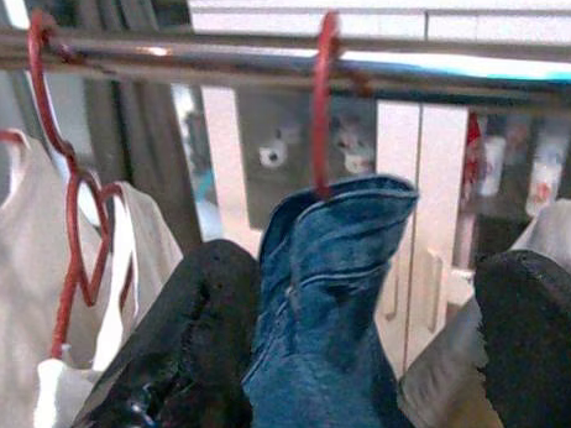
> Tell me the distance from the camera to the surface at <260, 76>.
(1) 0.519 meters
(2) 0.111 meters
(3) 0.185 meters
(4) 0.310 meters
3
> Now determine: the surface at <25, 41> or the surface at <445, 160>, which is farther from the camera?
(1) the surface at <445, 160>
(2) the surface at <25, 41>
1
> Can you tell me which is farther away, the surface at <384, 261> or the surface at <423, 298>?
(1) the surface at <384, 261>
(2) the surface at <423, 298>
2
